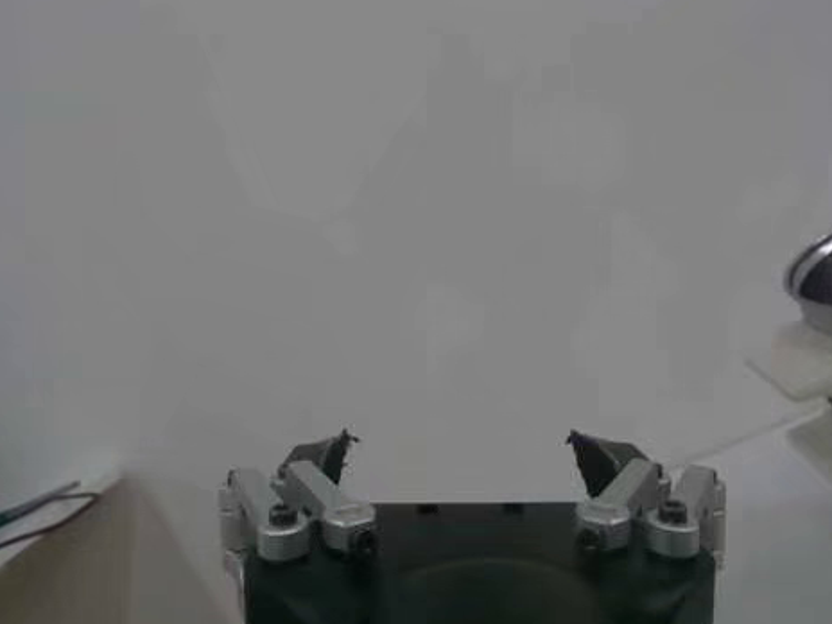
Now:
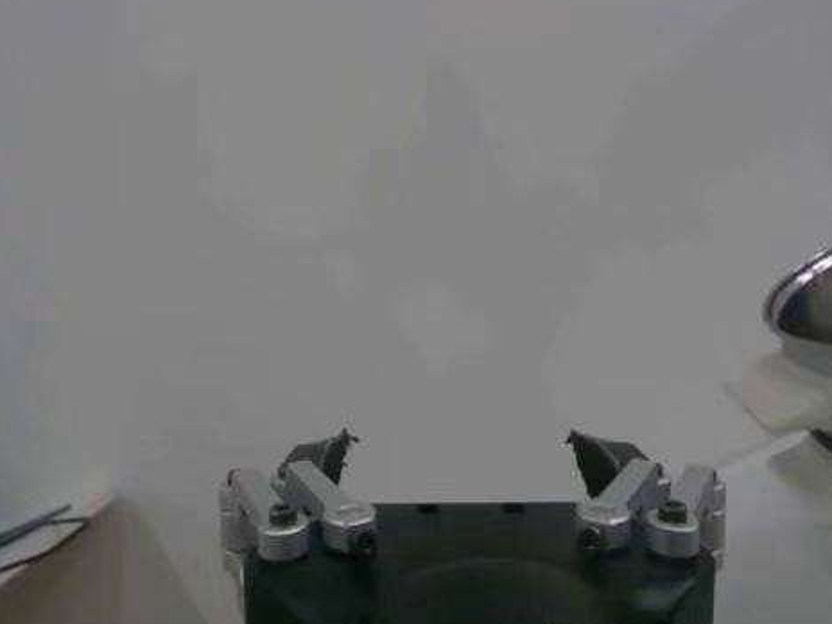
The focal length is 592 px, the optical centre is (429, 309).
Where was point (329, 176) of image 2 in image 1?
[340, 150]
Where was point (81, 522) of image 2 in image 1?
[91, 497]
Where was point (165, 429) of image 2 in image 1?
[174, 405]
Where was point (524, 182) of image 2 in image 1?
[537, 156]
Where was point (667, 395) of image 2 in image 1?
[680, 374]
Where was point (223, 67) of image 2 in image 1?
[233, 38]
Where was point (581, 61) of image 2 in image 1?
[597, 34]
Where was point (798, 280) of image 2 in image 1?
[821, 251]
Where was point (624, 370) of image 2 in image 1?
[637, 348]
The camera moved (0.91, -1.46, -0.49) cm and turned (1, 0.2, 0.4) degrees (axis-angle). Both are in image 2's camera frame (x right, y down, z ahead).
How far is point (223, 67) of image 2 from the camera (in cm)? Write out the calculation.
Same point in image 1: (233, 38)
Lens distortion: small
Corrected for the turn = (233, 38) rotated by (-1, -0.2, -0.4) degrees = (230, 51)
Disparity in y = 51 − 67 = -16 px
Pixels from centre = 51 − 309 = -258 px
Depth = (focal length × move down − pixels from centre × move ahead) / disparity = (592 × (-1.46) − (-258) × (-0.49)) / (-16) = (-864.32 − 126.42) / (-16) = -990.74 / (-16) = 61.9 cm
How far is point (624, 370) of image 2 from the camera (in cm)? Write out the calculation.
Same point in image 1: (637, 348)
Lens distortion: small
Corrected for the turn = (637, 348) rotated by (-1, -0.2, -0.4) degrees = (635, 357)
Disparity in y = 357 − 370 = -13 px
Pixels from centre = 357 − 309 = 48 px
Depth = (focal length × move down − pixels from centre × move ahead) / disparity = (592 × (-1.46) − 48 × (-0.49)) / (-13) = (-864.32 − (-23.52)) / (-13) = -840.8 / (-13) = 64.7 cm
